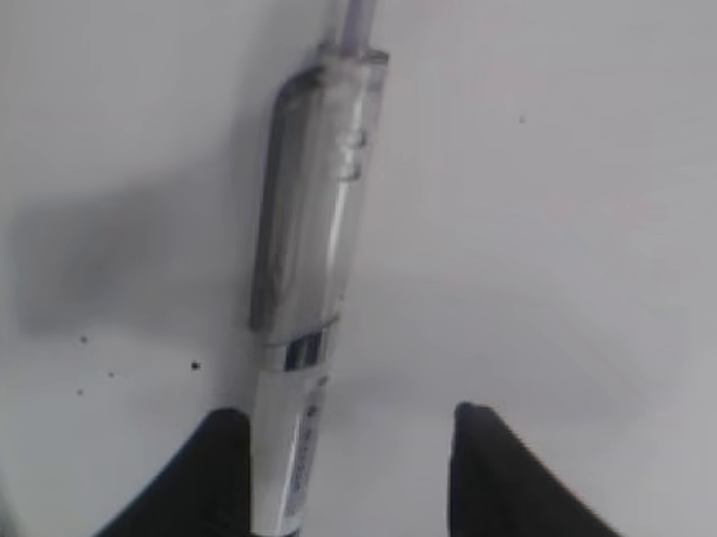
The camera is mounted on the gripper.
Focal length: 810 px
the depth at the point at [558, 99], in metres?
Roughly 0.126 m.
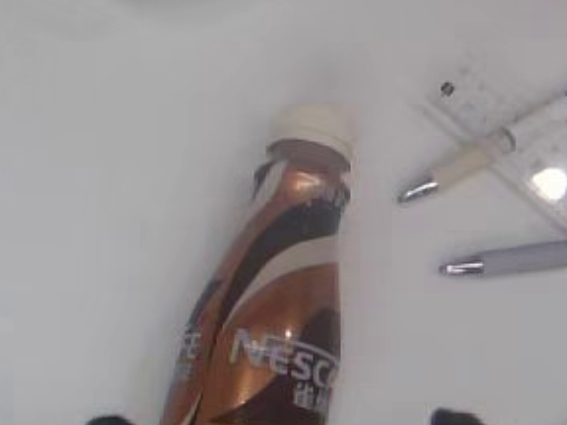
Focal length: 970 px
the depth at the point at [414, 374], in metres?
Roughly 0.389 m.
